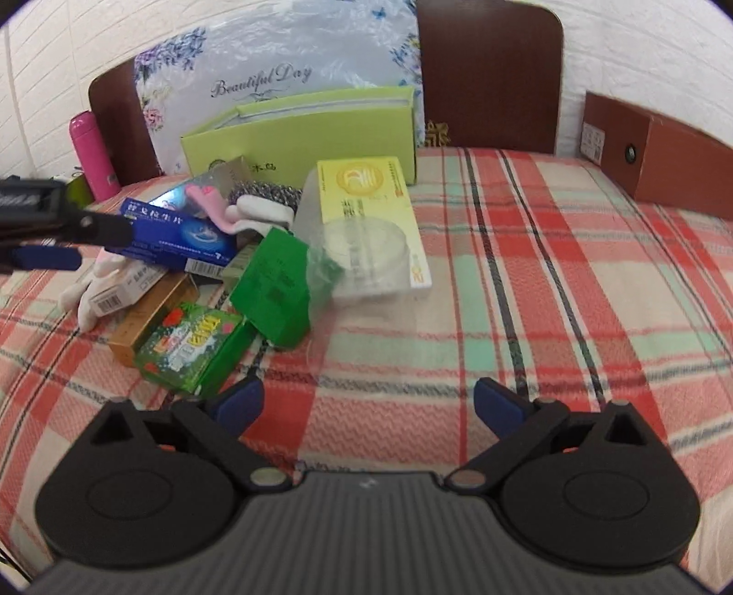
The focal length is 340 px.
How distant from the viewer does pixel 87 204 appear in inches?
20.20

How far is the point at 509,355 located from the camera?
0.188 metres

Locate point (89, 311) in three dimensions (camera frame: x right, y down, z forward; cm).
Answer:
(-24.7, 1.3, 22.7)

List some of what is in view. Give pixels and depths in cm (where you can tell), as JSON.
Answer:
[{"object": "green box", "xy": [274, 284], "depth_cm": 20.6}, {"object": "clear jar", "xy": [366, 261]}]

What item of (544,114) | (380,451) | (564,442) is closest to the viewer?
(564,442)

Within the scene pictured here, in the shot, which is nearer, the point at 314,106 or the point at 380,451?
the point at 380,451

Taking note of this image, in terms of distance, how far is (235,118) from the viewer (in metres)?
0.452

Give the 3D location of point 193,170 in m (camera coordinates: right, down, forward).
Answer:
(-0.221, -0.161, 0.369)

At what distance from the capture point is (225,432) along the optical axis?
70 mm

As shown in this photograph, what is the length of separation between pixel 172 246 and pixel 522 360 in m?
0.251

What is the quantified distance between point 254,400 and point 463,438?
0.333 feet

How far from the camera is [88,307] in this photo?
8.96 inches

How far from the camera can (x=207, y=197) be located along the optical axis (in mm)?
247

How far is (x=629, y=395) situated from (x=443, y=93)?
1.442ft

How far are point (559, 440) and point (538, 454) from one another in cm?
1.4

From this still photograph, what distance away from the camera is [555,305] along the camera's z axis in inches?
8.48

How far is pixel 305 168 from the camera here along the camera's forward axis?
0.358 meters

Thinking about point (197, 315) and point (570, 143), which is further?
point (570, 143)
